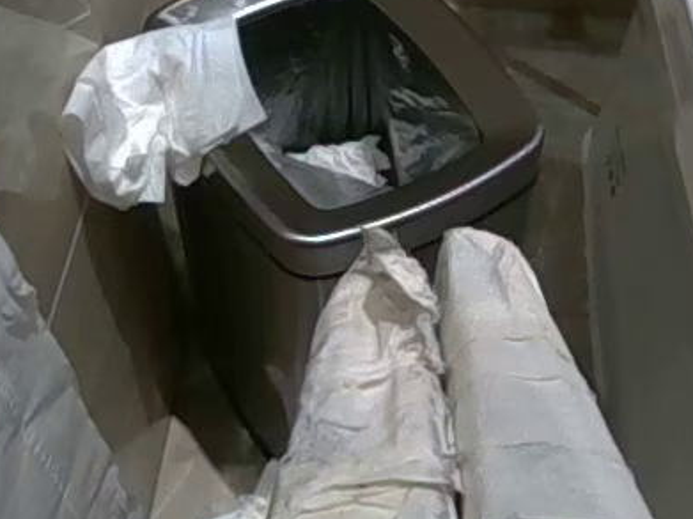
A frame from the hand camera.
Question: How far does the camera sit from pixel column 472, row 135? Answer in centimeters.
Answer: It's 65.9 cm away.

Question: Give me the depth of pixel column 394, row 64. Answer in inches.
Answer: Pixel column 394, row 64 sits about 28.7 in away.

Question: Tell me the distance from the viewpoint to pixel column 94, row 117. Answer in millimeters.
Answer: The camera is 593 mm from pixel column 94, row 117.

